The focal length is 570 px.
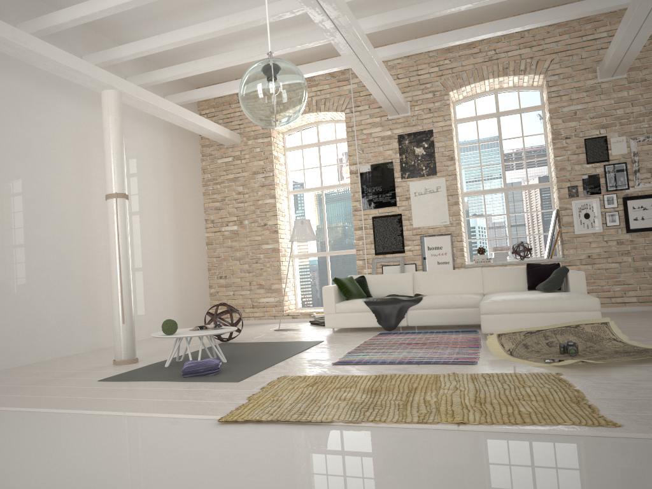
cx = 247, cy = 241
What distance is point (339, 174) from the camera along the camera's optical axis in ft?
35.9

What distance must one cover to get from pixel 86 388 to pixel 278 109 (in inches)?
114

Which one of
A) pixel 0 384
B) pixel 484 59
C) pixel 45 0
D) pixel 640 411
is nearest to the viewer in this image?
pixel 640 411

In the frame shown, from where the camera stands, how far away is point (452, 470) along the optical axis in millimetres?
2417

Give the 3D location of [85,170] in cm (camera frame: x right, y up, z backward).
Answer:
(-234, 102, -818)

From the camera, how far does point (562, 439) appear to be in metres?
2.72

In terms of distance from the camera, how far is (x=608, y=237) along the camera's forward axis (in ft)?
27.8

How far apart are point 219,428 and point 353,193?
7321 mm

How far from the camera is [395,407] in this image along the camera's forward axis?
3476 mm

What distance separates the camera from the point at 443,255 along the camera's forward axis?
30.9ft

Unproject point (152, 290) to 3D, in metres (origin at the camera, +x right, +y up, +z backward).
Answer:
(-1.59, -0.81, -9.45)

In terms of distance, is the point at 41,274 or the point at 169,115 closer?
the point at 41,274

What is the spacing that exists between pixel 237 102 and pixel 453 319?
6.02 m

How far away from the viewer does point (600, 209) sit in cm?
854

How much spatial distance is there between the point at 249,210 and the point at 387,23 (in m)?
4.49

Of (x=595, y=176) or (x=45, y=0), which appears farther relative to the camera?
(x=595, y=176)

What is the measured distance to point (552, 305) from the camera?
5946 millimetres

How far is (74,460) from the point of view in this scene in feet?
9.62

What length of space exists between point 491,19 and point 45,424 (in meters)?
9.00

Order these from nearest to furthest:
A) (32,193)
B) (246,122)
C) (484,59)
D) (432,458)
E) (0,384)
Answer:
(432,458) < (0,384) < (32,193) < (484,59) < (246,122)

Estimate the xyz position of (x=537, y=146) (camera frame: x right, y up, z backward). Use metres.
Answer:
(4.87, 1.60, -9.54)

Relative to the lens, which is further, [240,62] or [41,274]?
[240,62]

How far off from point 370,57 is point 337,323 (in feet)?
11.7
